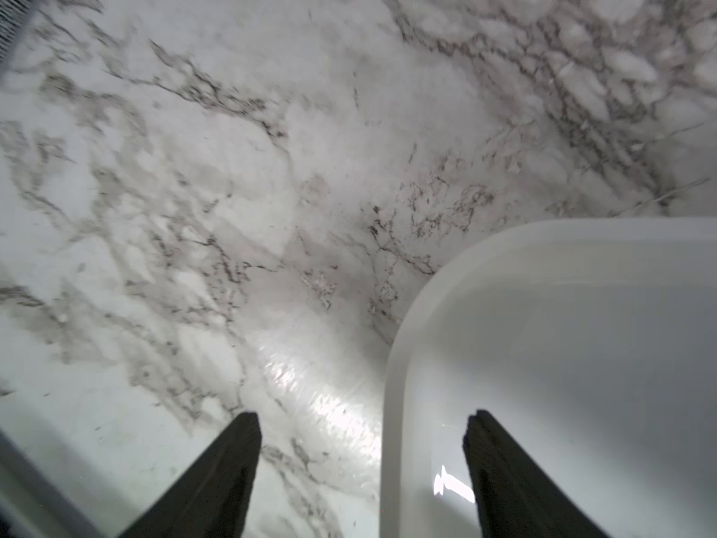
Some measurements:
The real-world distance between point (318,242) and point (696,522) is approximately 20 centimetres.
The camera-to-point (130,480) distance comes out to 17 centimetres.
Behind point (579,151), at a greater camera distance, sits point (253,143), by 2 centimetres.
